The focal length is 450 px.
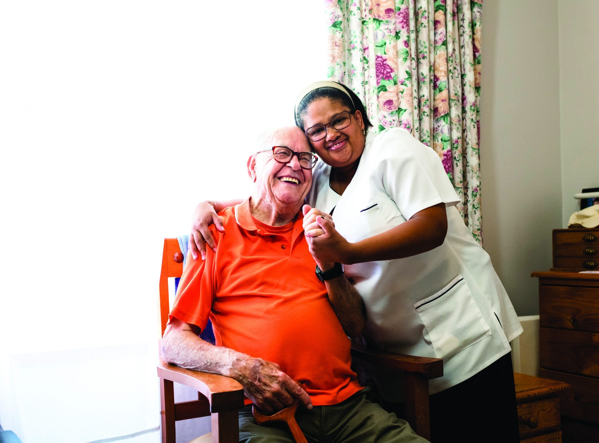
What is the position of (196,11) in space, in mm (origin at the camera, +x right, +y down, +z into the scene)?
(-432, -881, 1876)

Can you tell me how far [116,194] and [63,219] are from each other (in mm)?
197

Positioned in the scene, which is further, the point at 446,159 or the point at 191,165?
the point at 446,159

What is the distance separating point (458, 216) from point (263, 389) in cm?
86

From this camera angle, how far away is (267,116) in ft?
6.62

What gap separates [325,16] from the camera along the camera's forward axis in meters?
2.12

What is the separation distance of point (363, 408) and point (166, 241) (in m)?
0.83

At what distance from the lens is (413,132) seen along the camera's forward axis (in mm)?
2248

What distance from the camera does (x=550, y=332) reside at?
2.38 meters

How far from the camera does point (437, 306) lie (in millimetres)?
1379

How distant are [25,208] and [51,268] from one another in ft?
0.72

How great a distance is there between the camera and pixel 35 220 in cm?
153

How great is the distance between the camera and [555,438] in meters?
1.90

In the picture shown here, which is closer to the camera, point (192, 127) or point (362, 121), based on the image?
point (362, 121)

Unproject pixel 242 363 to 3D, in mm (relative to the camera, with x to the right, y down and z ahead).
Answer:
(-145, 364, 1146)

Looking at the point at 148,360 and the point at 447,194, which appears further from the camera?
the point at 148,360

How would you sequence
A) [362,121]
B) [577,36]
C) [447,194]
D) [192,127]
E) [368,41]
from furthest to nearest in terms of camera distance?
1. [577,36]
2. [368,41]
3. [192,127]
4. [362,121]
5. [447,194]

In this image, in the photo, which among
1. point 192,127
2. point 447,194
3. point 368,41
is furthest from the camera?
point 368,41

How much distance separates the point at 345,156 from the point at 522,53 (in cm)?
222

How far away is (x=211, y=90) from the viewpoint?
1.90 metres

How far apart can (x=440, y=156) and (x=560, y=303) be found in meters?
0.99

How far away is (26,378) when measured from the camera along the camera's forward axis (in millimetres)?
1469

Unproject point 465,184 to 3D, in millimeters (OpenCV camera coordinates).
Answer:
(951, -211, 2562)
